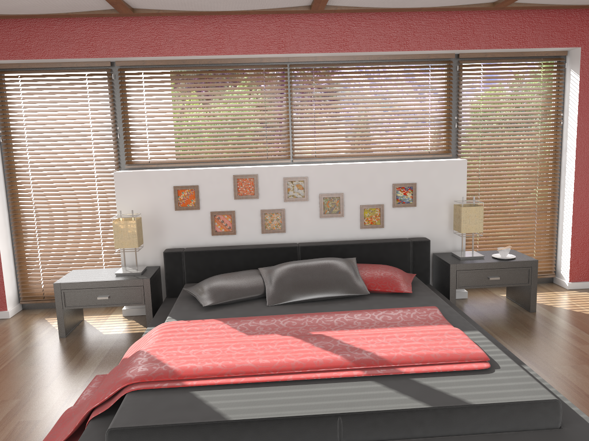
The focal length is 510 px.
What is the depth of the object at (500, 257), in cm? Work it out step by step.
Endpoints: (491, 256), (515, 256)
True size: about 19.3 cm
Size in the image = 515 - 491 = 24 px
Distance = focal length * true size / size in the image = 510 * 19.3 / 24 = 410.1 cm
